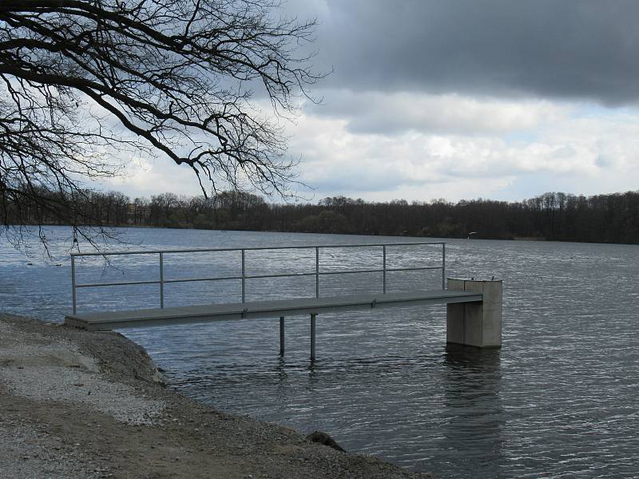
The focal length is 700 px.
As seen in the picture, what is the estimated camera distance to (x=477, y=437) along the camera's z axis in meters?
10.8

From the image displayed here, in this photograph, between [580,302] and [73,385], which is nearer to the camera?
[73,385]

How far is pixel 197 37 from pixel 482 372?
957 centimetres

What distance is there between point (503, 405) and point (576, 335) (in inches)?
431

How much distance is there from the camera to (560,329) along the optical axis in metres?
24.3

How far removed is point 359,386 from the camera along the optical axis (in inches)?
560

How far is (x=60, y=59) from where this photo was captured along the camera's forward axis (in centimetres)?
1197

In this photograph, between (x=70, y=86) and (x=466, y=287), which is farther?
(x=466, y=287)

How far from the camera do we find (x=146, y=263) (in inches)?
2468

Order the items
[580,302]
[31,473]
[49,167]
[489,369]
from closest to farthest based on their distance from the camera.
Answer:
[31,473] < [49,167] < [489,369] < [580,302]

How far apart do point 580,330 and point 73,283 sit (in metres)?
17.8

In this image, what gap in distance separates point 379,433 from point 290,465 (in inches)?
182

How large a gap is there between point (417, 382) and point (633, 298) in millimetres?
26536

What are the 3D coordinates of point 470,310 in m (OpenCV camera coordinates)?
(3.95, 1.85, 18.45)

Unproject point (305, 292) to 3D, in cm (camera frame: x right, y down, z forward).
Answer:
(-72, 275, 3638)

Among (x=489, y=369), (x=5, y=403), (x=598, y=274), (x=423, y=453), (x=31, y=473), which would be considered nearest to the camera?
(x=31, y=473)

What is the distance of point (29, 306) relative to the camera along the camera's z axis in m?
28.6

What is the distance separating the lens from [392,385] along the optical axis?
14.4 meters

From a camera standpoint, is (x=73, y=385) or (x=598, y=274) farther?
(x=598, y=274)

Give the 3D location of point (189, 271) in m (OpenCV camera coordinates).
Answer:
(-9.68, 2.35, 52.47)

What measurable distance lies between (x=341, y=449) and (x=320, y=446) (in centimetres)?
61

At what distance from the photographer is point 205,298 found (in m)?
32.6

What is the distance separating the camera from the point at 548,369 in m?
16.6
